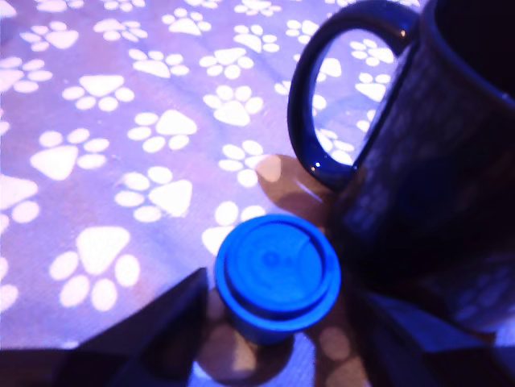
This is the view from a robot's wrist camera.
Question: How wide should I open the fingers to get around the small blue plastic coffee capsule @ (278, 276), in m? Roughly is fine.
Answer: approx. 0.03 metres

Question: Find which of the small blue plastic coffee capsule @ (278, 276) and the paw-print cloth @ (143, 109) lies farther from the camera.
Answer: the paw-print cloth

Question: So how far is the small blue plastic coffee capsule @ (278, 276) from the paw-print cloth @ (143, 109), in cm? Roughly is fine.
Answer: approx. 13 centimetres

